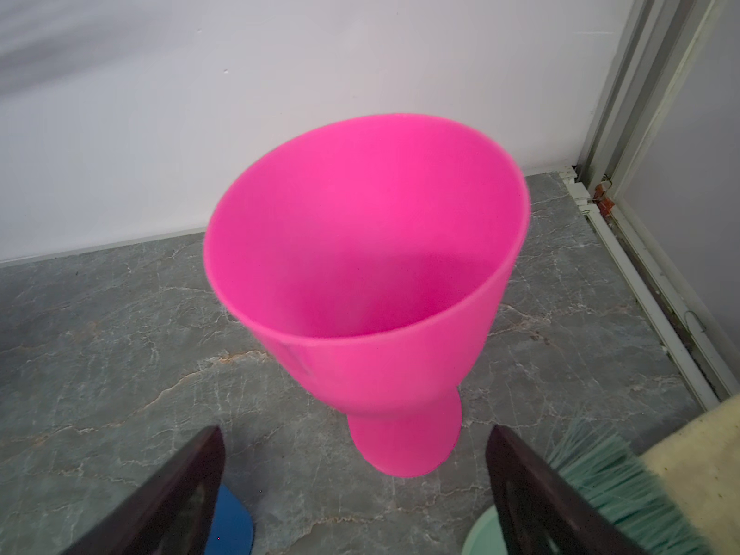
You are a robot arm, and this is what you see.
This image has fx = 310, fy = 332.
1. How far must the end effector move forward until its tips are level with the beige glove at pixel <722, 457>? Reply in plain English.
About 3.8 cm along the axis.
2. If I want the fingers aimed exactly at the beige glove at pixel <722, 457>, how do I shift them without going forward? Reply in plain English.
The offset is 18.2 cm to the right and 5.8 cm down.
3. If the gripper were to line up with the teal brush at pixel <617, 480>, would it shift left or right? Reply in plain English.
It's right for the teal brush at pixel <617, 480>.
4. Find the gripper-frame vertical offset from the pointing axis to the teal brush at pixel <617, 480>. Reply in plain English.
A correction of 6.5 cm down.
